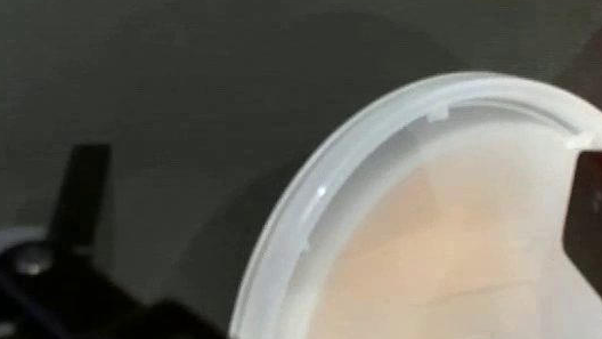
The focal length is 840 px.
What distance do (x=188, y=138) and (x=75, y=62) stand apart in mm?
32

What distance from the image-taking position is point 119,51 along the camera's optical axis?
0.184 m

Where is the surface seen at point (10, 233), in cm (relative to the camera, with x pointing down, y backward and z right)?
(1.4, -17.0, -6.0)

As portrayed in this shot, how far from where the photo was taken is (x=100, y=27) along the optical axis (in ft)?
0.596

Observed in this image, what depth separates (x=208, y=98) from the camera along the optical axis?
197 mm

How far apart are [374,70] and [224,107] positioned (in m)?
0.045

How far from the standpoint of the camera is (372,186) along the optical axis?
20.6 centimetres

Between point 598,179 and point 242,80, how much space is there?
3.24 inches

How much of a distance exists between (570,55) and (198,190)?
0.412ft

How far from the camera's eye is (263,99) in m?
0.205

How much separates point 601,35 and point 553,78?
0.078 feet

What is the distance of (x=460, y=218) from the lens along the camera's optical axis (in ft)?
0.720

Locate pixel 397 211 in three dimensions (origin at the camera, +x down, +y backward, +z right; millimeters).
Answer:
(10, -211, 23)

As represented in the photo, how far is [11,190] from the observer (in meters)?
0.174

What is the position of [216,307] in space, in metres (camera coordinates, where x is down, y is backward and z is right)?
(0.033, -0.202, -0.021)

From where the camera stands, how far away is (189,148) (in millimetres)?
195

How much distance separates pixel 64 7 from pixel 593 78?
0.536 ft

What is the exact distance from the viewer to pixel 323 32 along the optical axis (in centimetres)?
21.2
